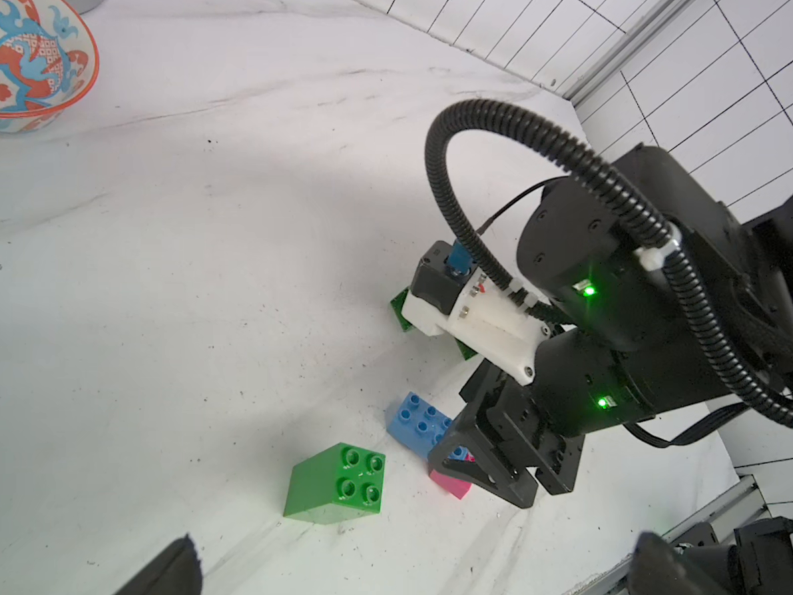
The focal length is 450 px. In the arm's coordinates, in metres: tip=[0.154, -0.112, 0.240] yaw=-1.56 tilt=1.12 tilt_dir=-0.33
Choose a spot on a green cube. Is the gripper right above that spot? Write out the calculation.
Green cube: at (337, 482)
Where the gripper would land: (172, 574)
Error right in the image ≈ 0.061 m
Error up in the image ≈ 0.041 m
Image right, in the arm's axes = (cos(yaw), sin(yaw)) = (cos(-1.56), sin(-1.56)) = (0.011, -1.000)
Image up, in the arm's axes = (-sin(yaw), cos(yaw)) = (1.000, 0.011)
Move = error right · image right + error up · image up = 0.061 · (0.011, -1.000) + 0.041 · (1.000, 0.011) = (0.042, -0.061) m
New position = tip + move = (0.154, -0.112) + (0.042, -0.061) = (0.196, -0.173) m
Distance to move = √(0.042² + (-0.061)²) = 0.074 m
Lined up (within 0.02 m)? 0.074 ≥ 0.02, so no
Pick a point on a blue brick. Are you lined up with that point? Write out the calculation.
Blue brick: at (417, 426)
Where the gripper would land: (172, 574)
Error right in the image ≈ 0.153 m
Error up in the image ≈ 0.096 m
Image right, in the arm's axes = (cos(yaw), sin(yaw)) = (cos(-1.56), sin(-1.56)) = (0.011, -1.000)
Image up, in the arm's axes = (-sin(yaw), cos(yaw)) = (1.000, 0.011)
Move = error right · image right + error up · image up = 0.153 · (0.011, -1.000) + 0.096 · (1.000, 0.011) = (0.098, -0.152) m
New position = tip + move = (0.154, -0.112) + (0.098, -0.152) = (0.252, -0.264) m
Distance to move = √(0.098² + (-0.152)²) = 0.181 m
Lined up (within 0.02 m)? 0.181 ≥ 0.02, so no
